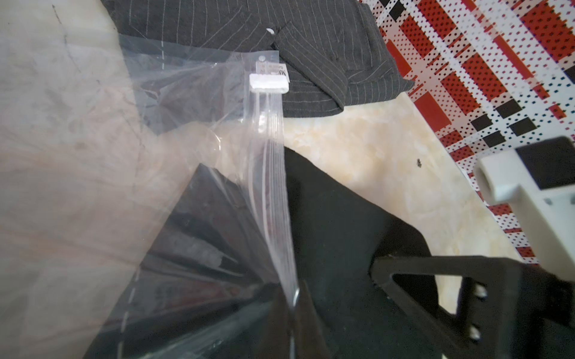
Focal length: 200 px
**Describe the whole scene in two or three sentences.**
A transparent plastic bag with a white slider stretches across the left and middle of a cream, marble-patterned surface, partly covering some black fabric. Folded dark grey pinstriped cloth lies at the top, and a red, white and black checked material fills the upper right corner. Black and white parts of a gripper come in from the right side.

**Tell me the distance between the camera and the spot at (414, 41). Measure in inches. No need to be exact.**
14 in or so.

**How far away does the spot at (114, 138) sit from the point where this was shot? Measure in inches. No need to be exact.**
6 in or so.

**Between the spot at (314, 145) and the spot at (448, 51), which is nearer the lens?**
Going with the spot at (314, 145).

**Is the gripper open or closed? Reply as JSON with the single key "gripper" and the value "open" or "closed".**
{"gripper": "open"}

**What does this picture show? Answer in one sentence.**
A clear plastic zip bag lies over dark fabric on a pale marbled surface, with a black gripper part reaching in from the right.

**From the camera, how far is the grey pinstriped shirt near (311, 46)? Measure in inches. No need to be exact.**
About 10 in from the camera.

